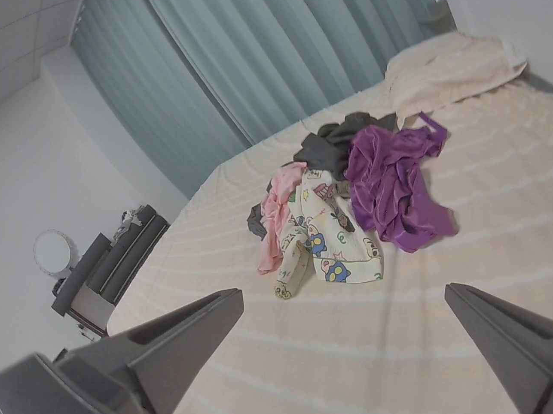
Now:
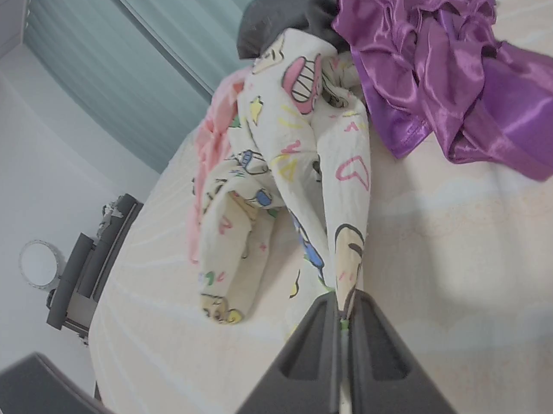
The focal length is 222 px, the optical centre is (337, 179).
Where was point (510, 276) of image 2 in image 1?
[388, 281]
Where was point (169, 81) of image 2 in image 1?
[206, 116]
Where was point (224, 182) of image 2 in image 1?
[294, 236]
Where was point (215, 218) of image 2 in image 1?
[291, 251]
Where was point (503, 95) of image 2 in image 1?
[402, 219]
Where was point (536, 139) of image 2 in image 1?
[406, 238]
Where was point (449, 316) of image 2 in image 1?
[368, 291]
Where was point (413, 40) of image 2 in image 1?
[377, 184]
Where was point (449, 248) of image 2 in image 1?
[373, 271]
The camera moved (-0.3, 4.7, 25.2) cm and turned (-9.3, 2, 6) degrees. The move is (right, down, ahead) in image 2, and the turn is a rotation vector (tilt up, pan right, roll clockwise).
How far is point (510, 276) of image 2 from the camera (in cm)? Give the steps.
Same point in image 1: (388, 281)
Lens distortion: too large to triangulate
Depth by eye: about 8.3 cm
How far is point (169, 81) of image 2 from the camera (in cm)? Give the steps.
Same point in image 1: (206, 116)
Lens distortion: too large to triangulate
Depth by eye: about 138.1 cm
